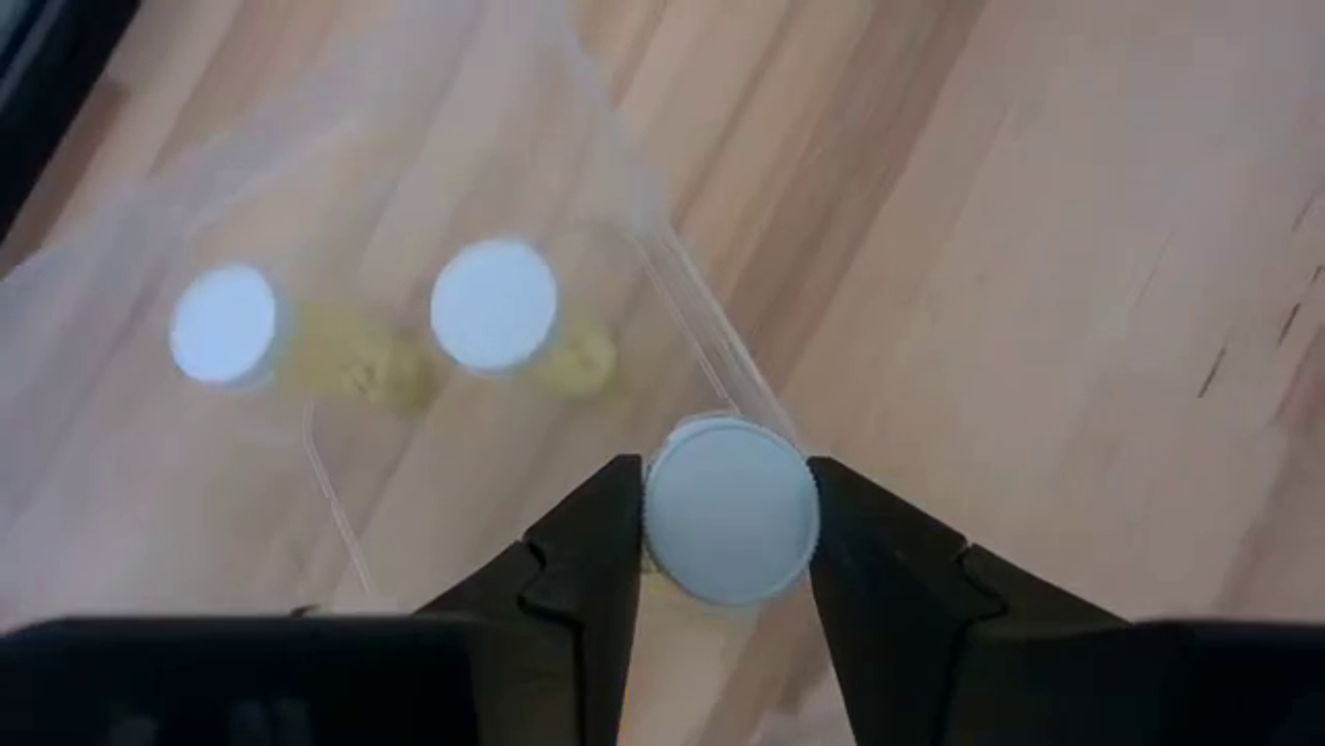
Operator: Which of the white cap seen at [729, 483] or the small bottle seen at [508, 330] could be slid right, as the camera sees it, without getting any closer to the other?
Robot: The white cap.
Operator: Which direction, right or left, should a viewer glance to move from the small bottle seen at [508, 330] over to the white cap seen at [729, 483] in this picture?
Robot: Right.
